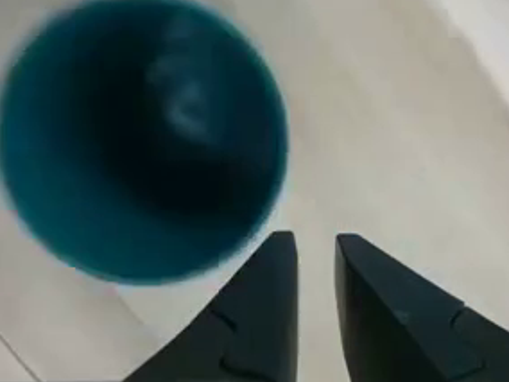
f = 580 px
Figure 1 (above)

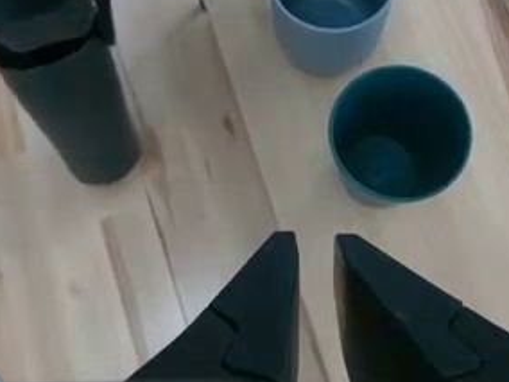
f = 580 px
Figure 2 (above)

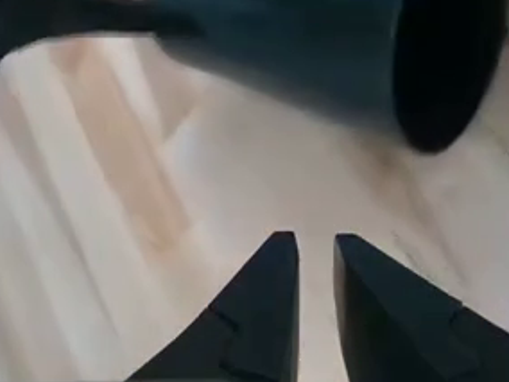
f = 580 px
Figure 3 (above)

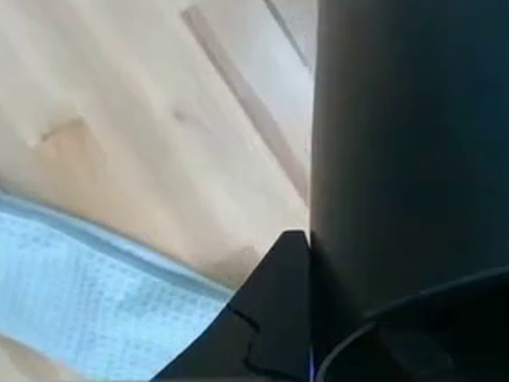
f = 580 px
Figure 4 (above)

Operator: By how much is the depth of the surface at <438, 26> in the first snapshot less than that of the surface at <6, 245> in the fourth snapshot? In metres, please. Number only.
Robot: 0.12
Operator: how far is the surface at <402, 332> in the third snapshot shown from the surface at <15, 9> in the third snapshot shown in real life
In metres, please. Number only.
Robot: 0.13
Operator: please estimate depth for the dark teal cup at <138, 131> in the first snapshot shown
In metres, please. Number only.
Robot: 0.26
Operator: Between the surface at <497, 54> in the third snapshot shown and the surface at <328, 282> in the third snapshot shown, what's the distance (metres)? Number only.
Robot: 0.12
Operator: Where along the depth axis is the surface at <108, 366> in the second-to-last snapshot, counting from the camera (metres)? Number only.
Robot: 0.35
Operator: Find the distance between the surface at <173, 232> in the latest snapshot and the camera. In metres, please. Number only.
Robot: 0.37
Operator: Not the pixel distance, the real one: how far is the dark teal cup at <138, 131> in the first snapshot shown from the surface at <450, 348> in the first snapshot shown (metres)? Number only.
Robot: 0.21
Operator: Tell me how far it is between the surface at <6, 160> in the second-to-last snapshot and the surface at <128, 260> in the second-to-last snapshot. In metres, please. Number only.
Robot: 0.15
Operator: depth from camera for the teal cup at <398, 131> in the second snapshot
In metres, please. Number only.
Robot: 0.42
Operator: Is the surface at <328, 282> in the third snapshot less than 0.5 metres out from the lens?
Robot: yes
